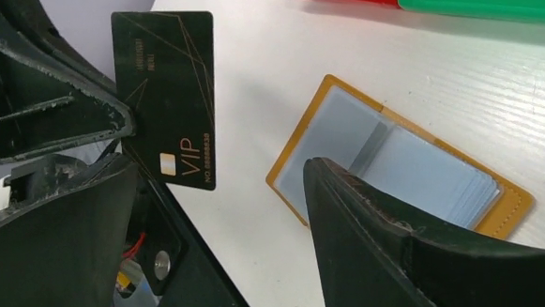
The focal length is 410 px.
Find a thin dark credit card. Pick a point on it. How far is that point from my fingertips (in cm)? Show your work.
Where the fingertips would meet: at (218, 166), depth: about 14.9 cm
Thin dark credit card: at (162, 40), depth: about 18.8 cm
Forward = object depth - fingertip depth = 18.8 - 14.9 = 3.9 cm
Right of the fingertips: about -2.6 cm
Down from the fingertips: about -5.3 cm
Total distance = sqrt(forward^2 + right^2 + down^2) = sqrt(3.9^2 + (-2.6)^2 + (-5.3)^2) = 7.1 cm
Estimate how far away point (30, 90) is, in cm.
21.4
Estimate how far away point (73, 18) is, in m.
0.633
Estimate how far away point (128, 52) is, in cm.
19.8
